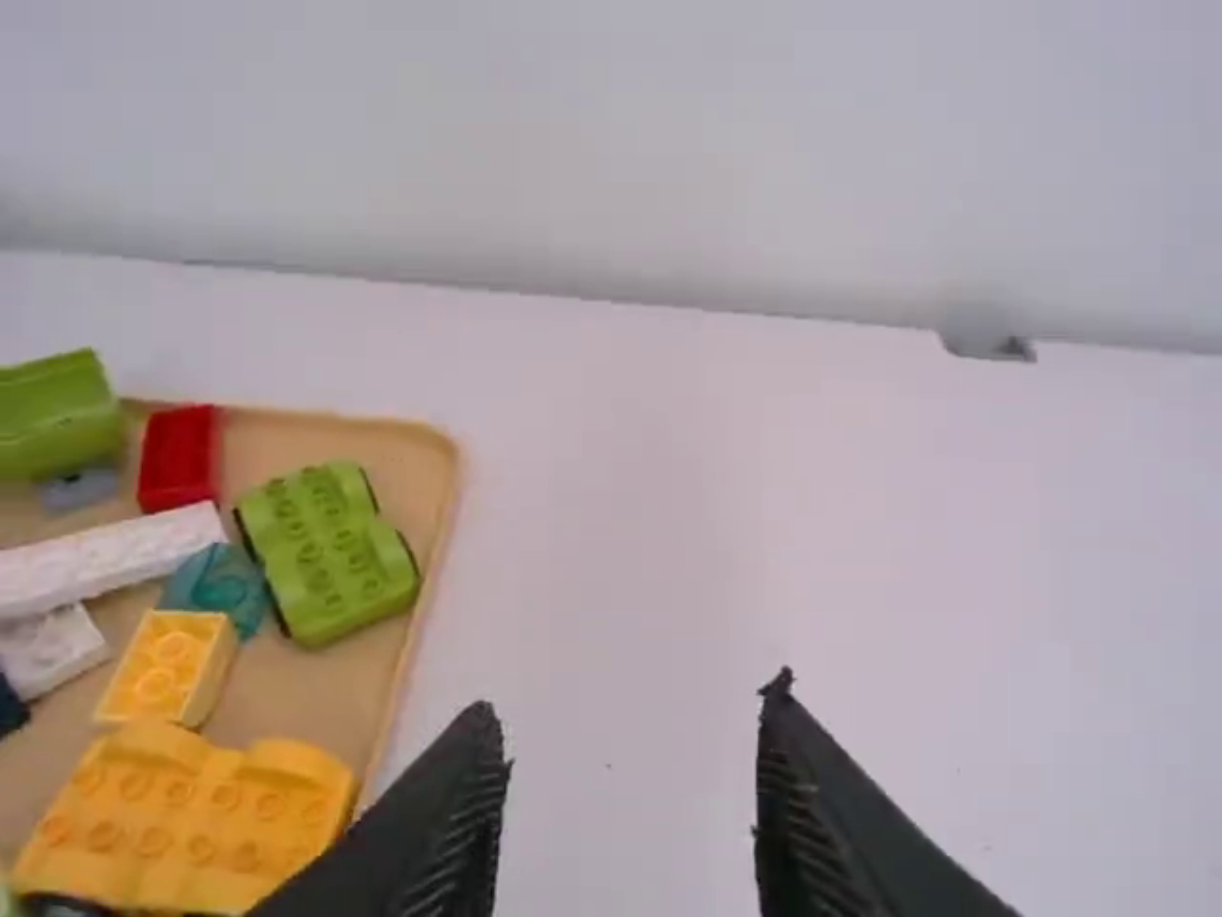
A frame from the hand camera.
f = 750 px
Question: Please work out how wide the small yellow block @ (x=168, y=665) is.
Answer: Roughly 4.0 cm

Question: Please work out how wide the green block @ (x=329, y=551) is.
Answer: Roughly 5.6 cm

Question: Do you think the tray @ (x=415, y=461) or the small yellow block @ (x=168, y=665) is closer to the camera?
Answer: The small yellow block

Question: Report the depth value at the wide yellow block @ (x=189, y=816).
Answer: Roughly 25.1 cm

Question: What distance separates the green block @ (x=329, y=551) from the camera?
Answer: Roughly 34.1 cm

